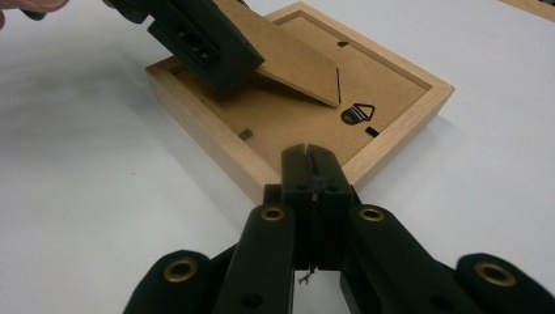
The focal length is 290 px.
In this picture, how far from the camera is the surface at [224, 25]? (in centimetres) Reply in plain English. Along the camera's viewing axis, the surface at [224, 25] is 10.2 cm out.
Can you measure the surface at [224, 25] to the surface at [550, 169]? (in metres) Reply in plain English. Taking depth into account, the surface at [224, 25] and the surface at [550, 169] are 0.194 m apart.
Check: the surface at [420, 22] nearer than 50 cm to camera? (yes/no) Yes
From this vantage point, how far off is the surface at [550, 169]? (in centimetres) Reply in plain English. In this image, the depth of the surface at [550, 169] is roughly 16.3 cm.
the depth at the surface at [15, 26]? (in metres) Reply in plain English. Measured from the camera, the surface at [15, 26] is 0.216 m away.
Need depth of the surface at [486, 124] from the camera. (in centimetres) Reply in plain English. The surface at [486, 124] has a depth from the camera of 18.1 cm.
